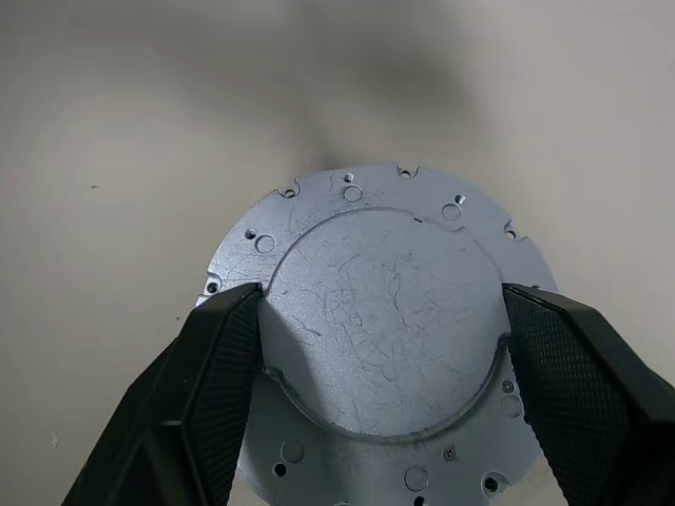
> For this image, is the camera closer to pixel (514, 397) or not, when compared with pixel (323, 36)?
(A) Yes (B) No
(A) Yes
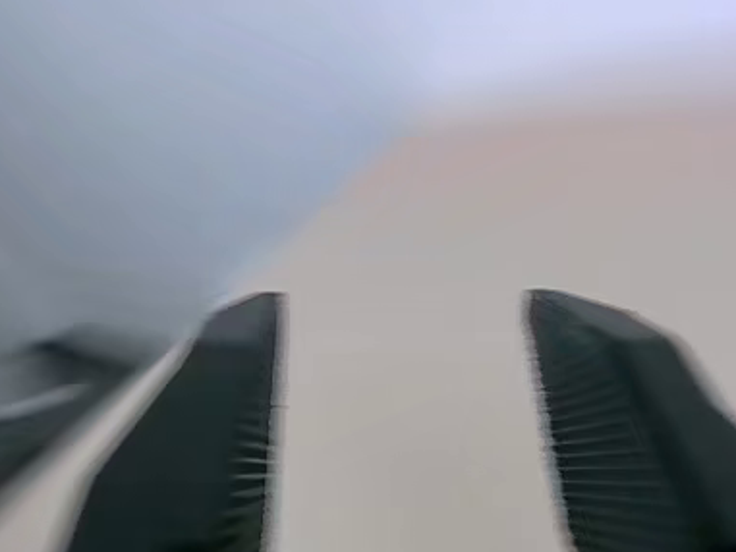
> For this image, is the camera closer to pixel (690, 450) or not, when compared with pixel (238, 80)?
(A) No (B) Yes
(B) Yes
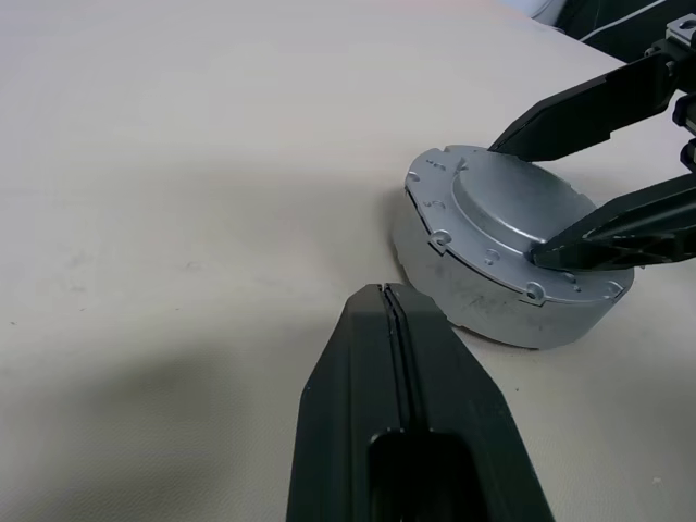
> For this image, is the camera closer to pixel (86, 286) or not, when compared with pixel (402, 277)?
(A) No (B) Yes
(B) Yes
